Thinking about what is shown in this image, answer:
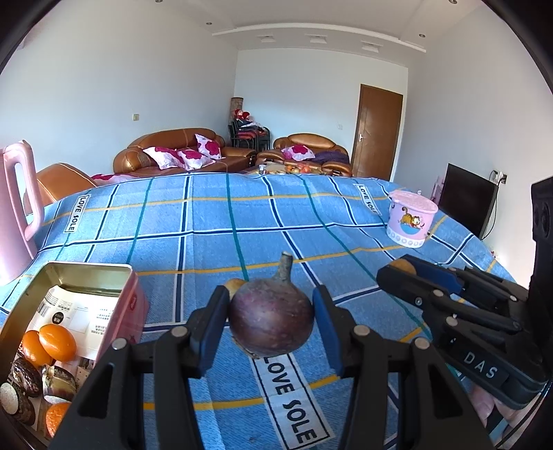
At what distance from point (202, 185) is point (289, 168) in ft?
5.718

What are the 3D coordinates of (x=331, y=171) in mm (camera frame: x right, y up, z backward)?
(912, 975, -2980)

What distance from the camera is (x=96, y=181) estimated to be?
37.43 inches

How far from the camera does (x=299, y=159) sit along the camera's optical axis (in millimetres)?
3122

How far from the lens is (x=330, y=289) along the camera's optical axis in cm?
23.0

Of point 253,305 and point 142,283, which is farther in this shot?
point 142,283

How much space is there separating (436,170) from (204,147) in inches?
134.52

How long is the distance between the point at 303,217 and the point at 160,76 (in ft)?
10.137

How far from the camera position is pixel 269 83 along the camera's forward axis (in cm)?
345.7

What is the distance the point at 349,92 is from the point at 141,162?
12.231ft

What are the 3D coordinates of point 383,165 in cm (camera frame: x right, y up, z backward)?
(225.2, 142.6, -361.4)

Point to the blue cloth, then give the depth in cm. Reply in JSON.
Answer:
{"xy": [214, 225], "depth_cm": 31.3}

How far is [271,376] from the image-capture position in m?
0.139

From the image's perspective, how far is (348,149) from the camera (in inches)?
144.21

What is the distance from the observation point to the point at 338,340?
7.3cm

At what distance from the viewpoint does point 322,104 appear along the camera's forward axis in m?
3.409

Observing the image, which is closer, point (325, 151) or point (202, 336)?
point (202, 336)

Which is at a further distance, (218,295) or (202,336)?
(218,295)
